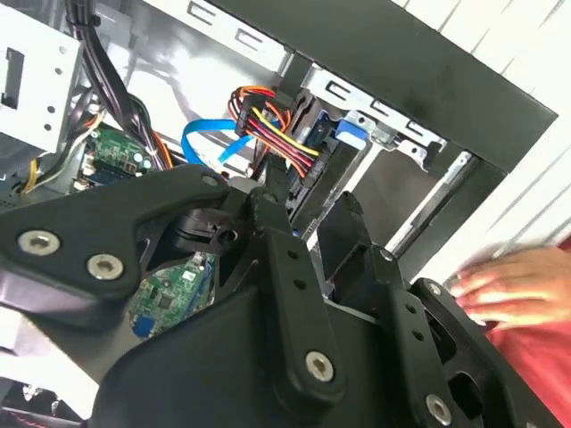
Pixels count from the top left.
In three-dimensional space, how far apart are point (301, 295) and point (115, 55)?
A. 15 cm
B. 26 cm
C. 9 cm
B. 26 cm
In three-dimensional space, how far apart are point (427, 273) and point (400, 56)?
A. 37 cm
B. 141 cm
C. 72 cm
A. 37 cm
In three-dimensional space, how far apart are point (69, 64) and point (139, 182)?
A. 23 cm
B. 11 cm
B. 11 cm
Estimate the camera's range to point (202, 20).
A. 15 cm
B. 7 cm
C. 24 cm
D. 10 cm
A. 15 cm
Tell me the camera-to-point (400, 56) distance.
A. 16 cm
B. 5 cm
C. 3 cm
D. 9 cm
A. 16 cm
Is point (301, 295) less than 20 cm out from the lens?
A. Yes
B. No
A. Yes
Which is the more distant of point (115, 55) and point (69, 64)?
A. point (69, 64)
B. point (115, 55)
B. point (115, 55)
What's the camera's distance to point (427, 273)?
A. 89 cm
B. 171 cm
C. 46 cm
C. 46 cm
